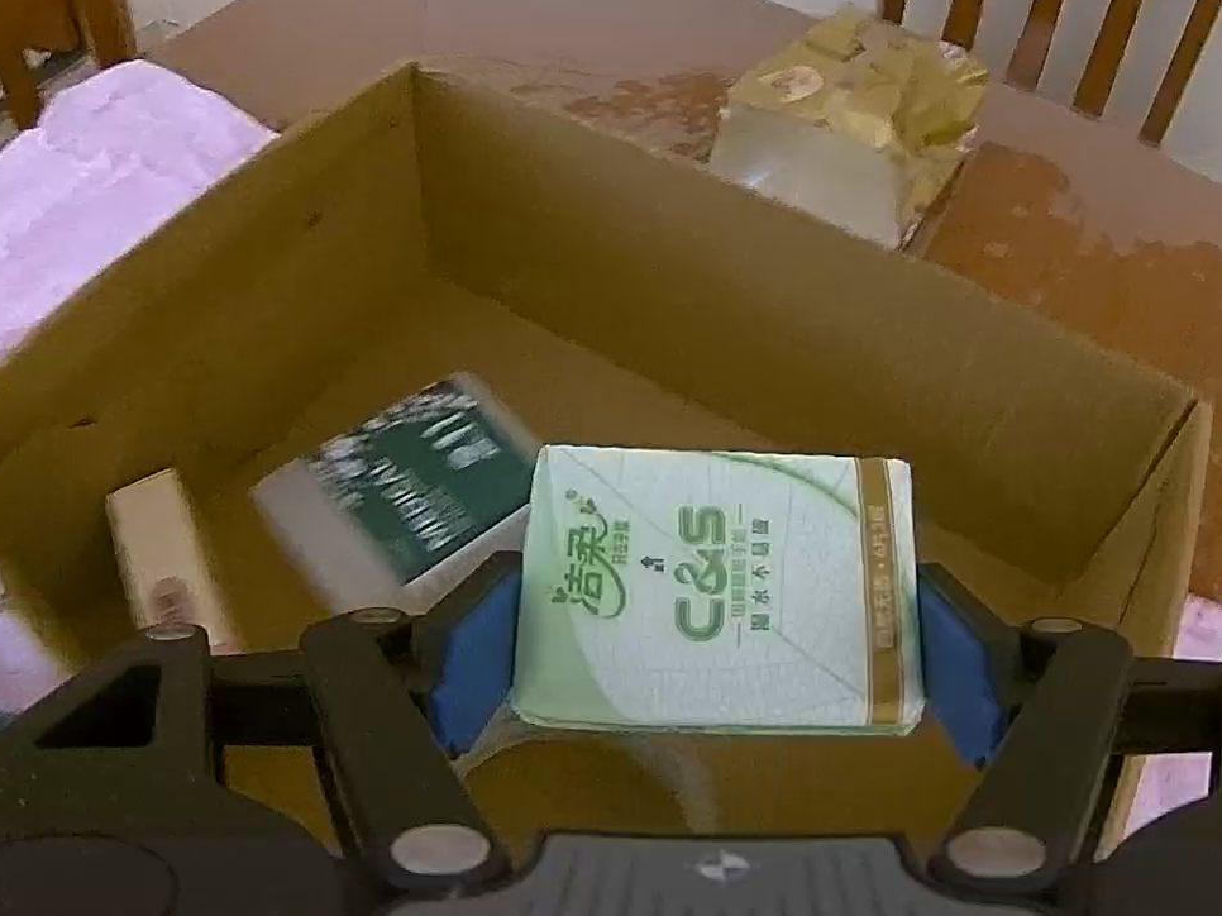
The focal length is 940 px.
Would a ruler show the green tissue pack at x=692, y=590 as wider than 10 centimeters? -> No
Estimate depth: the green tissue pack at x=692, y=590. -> 12.2 centimeters
